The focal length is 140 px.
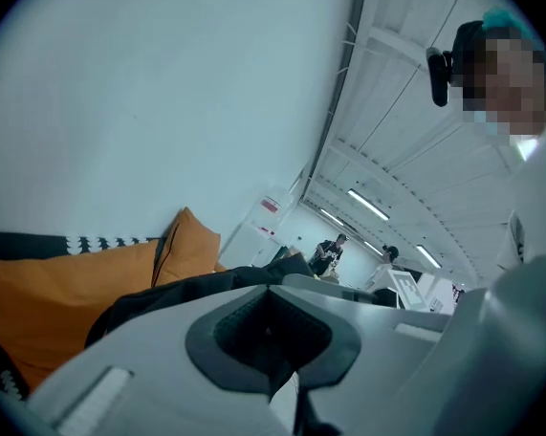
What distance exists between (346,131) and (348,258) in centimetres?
480.2

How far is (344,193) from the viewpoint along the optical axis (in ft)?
13.440

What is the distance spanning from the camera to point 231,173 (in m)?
0.820

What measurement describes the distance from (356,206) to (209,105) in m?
4.602

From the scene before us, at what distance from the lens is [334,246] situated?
311.2 centimetres

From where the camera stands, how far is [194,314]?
0.212 ft

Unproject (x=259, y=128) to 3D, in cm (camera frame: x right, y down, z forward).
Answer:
(-7.5, -53.2, 77.4)

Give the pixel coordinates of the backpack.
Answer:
(183,297)

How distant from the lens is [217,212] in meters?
0.944

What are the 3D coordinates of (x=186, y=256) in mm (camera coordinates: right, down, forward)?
(-386, 177, 580)

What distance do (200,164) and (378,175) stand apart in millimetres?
2861

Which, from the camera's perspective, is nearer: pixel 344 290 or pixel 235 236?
pixel 344 290

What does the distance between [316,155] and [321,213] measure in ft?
8.968

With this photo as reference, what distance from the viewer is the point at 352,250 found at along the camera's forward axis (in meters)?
5.344

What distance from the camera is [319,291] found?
137mm

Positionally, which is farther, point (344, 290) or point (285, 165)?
point (285, 165)

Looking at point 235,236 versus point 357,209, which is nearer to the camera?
point 235,236

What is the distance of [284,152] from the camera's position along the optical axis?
53.46 inches
